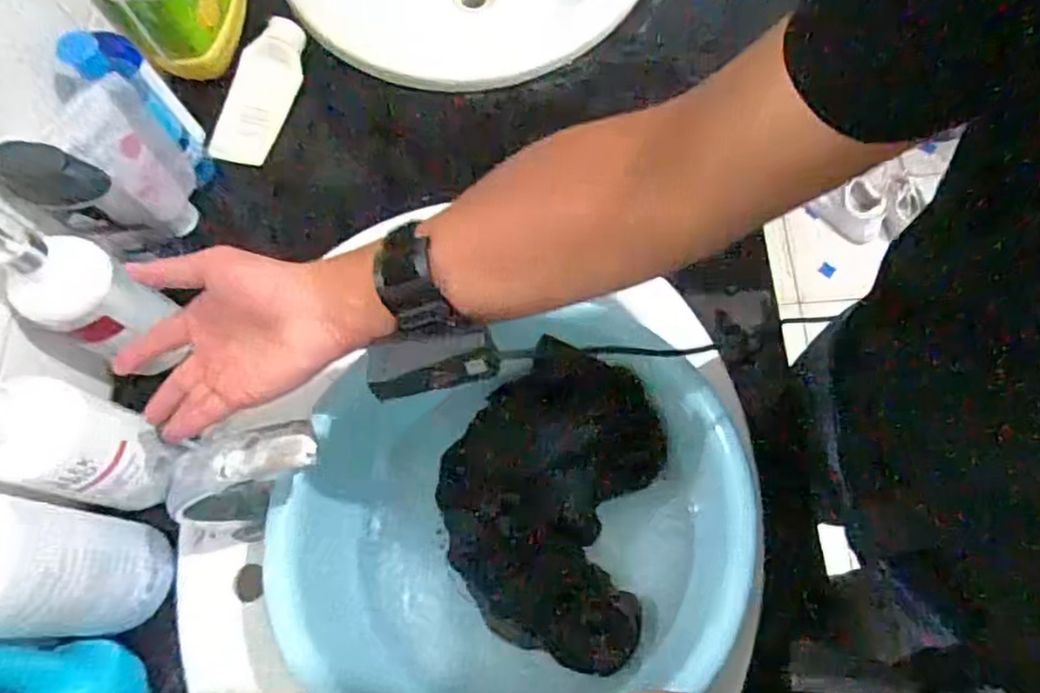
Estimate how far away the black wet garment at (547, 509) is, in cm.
55.8
